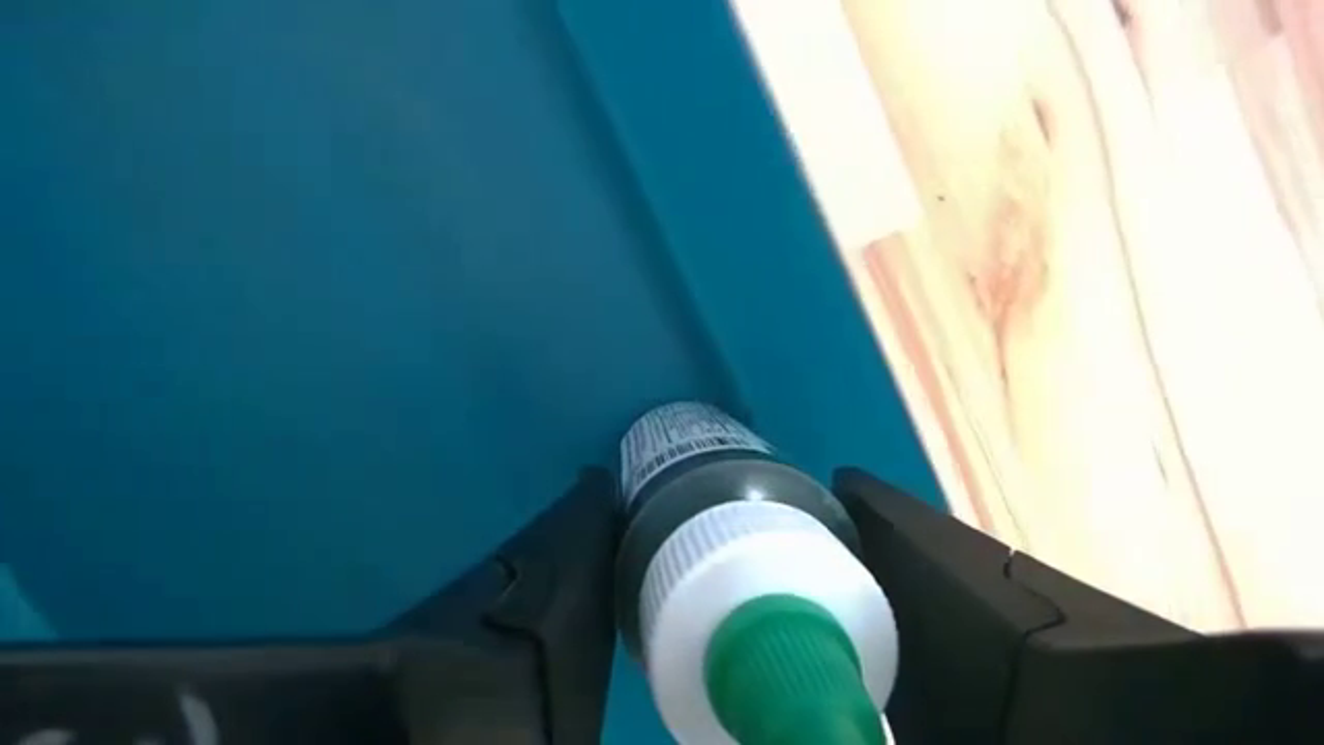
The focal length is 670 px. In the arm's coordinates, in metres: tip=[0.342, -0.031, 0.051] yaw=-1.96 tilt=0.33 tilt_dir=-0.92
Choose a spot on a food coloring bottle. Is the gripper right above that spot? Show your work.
Food coloring bottle: pixel (704, 466)
Spot straight below the gripper: (729, 491)
Offset right in the picture ≈ -0.008 m
Offset up in the picture ≈ 0.007 m
Picture right, in the arm's axes = (cos(yaw), sin(yaw)) = (cos(-1.96), sin(-1.96)) = (-0.379, -0.925)
Picture up, in the arm's axes = (-sin(yaw), cos(yaw)) = (0.925, -0.379)
Move = offset right × picture right + offset up × picture up = -0.008 × (-0.379, -0.925) + 0.007 × (0.925, -0.379) = (0.010, 0.005) m
Goal = tip + move = (0.342, -0.031) + (0.010, 0.005) = (0.352, -0.026) m
Distance to move = √(0.010² + 0.005²) = 0.011 m
Lined up (within 0.02 m)? 0.011 < 0.02, so yes
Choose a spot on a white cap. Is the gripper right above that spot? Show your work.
White cap: pixel (700, 586)
Spot straight below the gripper: (729, 491)
Offset right in the picture ≈ -0.014 m
Offset up in the picture ≈ -0.001 m
Picture right, in the arm's axes = (cos(yaw), sin(yaw)) = (cos(-1.96), sin(-1.96)) = (-0.379, -0.925)
Picture up, in the arm's axes = (-sin(yaw), cos(yaw)) = (0.925, -0.379)
Move = offset right × picture right + offset up × picture up = -0.014 × (-0.379, -0.925) + (-0.001) × (0.925, -0.379) = (0.004, 0.013) m
Goal = tip + move = (0.342, -0.031) + (0.004, 0.013) = (0.346, -0.018) m
Distance to move = √(0.004² + 0.013²) = 0.014 m
Lined up (within 0.02 m)? 0.014 < 0.02, so yes
